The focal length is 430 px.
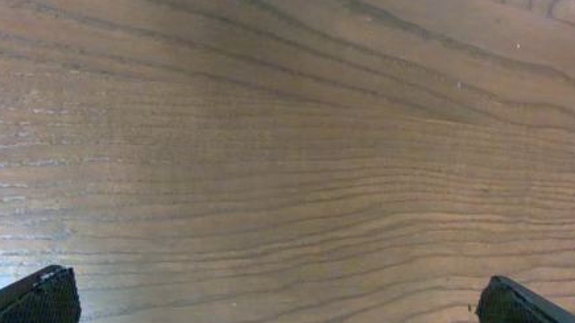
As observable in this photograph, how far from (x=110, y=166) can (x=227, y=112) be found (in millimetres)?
76

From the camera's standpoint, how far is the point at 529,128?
350mm

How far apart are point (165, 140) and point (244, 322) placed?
0.123 metres

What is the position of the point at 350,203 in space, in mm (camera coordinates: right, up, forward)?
(42, -28, 294)

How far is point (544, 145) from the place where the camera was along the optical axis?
1.168 ft

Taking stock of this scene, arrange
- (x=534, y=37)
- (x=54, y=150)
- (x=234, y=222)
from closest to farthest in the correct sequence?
1. (x=54, y=150)
2. (x=234, y=222)
3. (x=534, y=37)

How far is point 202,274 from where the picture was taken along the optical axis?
25.9cm

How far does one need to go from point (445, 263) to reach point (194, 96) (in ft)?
0.711

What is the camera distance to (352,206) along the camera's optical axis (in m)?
0.295

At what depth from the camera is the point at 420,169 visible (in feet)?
1.029

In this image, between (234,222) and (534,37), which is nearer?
(234,222)

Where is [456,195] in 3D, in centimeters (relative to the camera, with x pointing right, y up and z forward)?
(12.7, -2.5, 32.5)

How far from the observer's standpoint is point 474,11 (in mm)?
330

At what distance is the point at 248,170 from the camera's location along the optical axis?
269 mm

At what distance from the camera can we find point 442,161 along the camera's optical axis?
0.320 metres

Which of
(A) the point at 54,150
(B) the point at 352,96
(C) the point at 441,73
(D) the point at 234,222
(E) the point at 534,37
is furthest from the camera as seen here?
(E) the point at 534,37

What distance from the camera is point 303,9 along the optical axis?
0.281m

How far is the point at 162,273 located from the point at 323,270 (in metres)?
0.104

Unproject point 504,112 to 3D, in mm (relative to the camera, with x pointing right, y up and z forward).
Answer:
(171, 39, 341)

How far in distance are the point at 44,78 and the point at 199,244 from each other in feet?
0.422

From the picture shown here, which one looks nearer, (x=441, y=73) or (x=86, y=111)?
(x=86, y=111)

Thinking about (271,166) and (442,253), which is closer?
(271,166)
